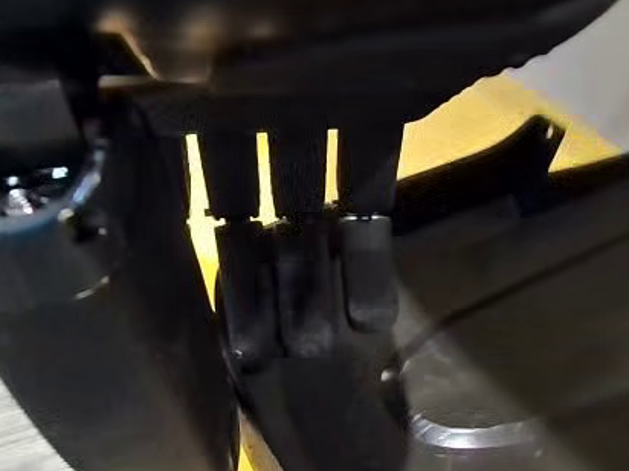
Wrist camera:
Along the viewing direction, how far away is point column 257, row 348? The camera is separated from point column 257, row 348 by 9.9 centimeters.
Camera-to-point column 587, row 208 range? In camera coordinates, point column 587, row 208 has a depth of 23.1 centimeters.
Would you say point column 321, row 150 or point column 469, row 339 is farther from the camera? Out of point column 321, row 150 and point column 469, row 339, the one further from the camera is point column 469, row 339.
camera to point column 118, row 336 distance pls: Point column 118, row 336 is at a depth of 6.4 centimeters.
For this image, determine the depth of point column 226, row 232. By my estimate, point column 226, row 232 is 10.5 centimeters from the camera.
